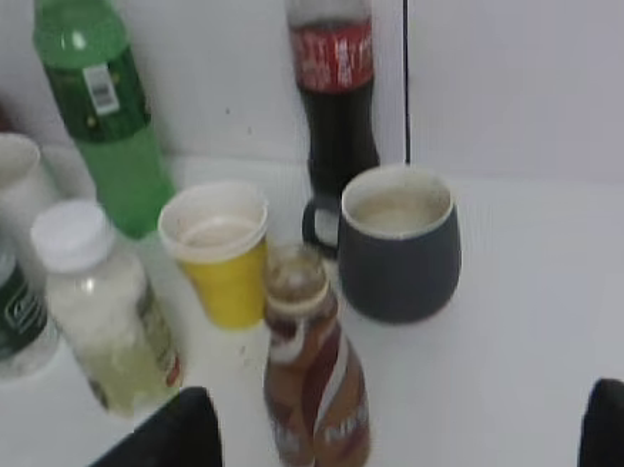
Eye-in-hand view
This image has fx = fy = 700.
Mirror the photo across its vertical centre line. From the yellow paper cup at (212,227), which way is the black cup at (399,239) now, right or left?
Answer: left
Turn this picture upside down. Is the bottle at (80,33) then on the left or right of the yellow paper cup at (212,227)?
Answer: right
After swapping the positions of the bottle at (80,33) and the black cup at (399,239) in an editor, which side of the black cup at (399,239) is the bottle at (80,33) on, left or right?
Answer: right
